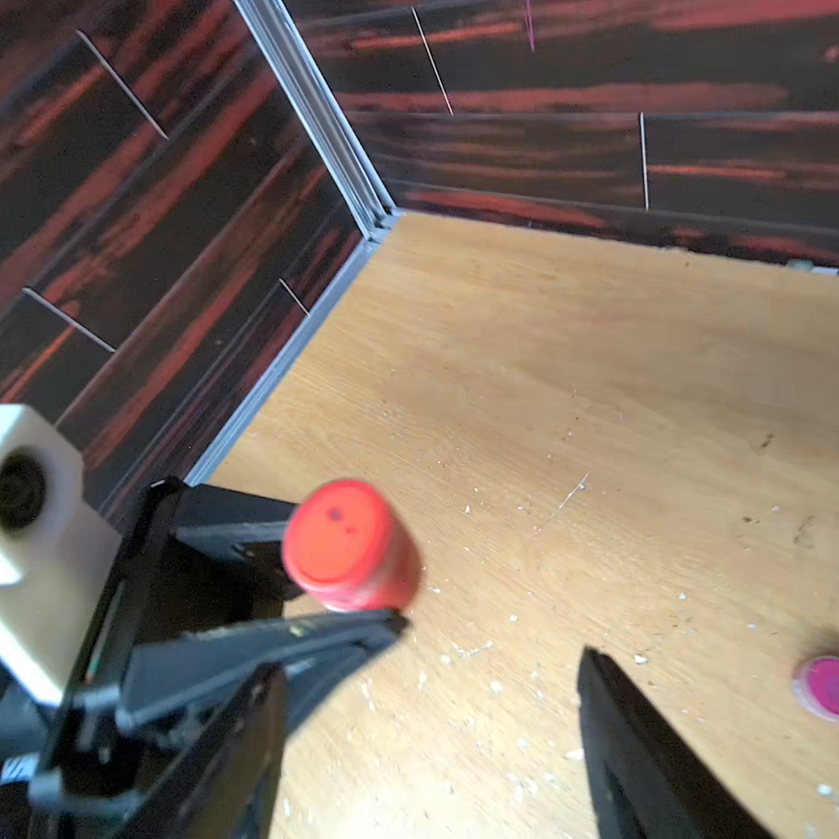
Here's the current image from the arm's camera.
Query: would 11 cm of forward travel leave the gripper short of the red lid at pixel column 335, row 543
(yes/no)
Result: No.
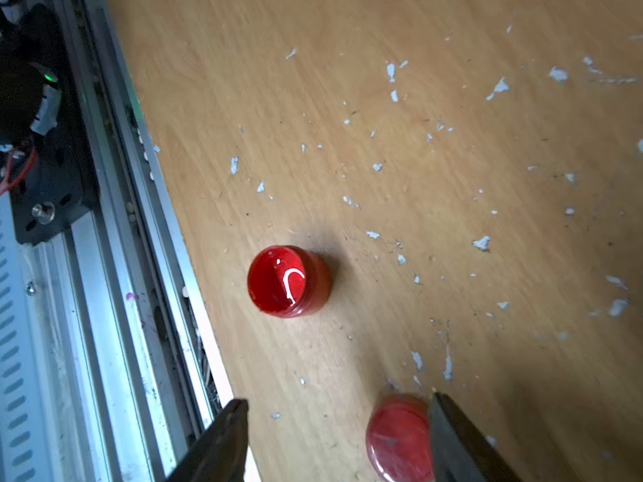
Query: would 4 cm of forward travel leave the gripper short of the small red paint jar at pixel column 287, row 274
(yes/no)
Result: Yes.
